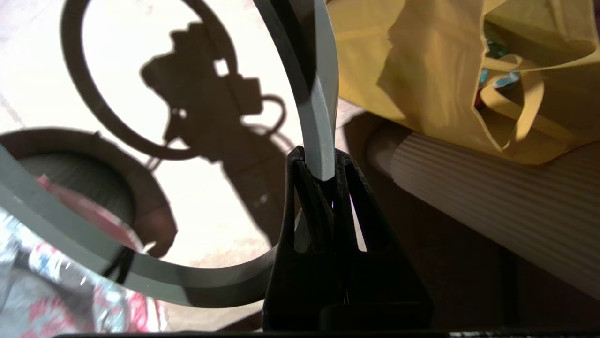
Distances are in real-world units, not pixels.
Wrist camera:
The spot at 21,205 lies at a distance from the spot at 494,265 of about 1071mm.
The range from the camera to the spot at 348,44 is 438mm.
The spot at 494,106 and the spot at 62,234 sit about 475mm from each other.
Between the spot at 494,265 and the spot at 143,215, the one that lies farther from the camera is the spot at 494,265.
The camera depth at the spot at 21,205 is 197mm.
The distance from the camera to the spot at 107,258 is 210mm.
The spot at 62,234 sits 205mm from the camera.
